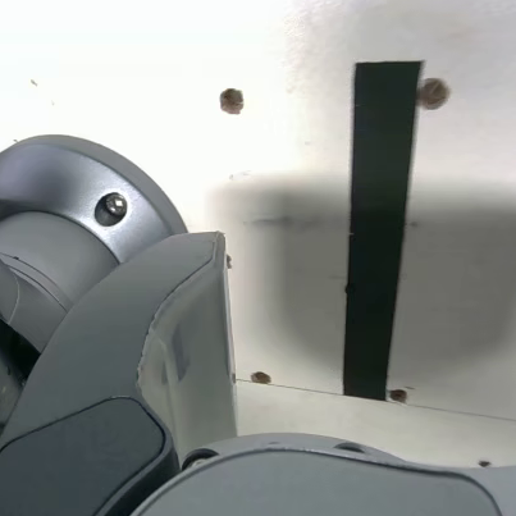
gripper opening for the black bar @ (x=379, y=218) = 0.020 m.
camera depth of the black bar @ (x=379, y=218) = 0.182 m.
